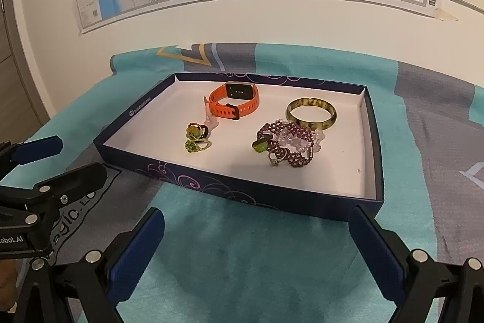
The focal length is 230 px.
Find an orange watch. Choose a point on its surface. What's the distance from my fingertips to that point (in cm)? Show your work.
Where the fingertips would meet: pixel (257, 208), depth ~ 12.9 cm
Orange watch: pixel (240, 90), depth ~ 30.7 cm
Forward = object depth - fingertip depth = 30.7 - 12.9 = 17.8 cm
Right of the fingertips ~ -2.2 cm
Down from the fingertips ~ -11.2 cm
Distance = sqrt(forward**2 + right**2 + down**2) = sqrt(17.8**2 + (-2.2)**2 + (-11.2)**2) = 21.1 cm
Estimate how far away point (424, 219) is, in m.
0.15
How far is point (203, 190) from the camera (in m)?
0.19
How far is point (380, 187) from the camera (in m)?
0.15
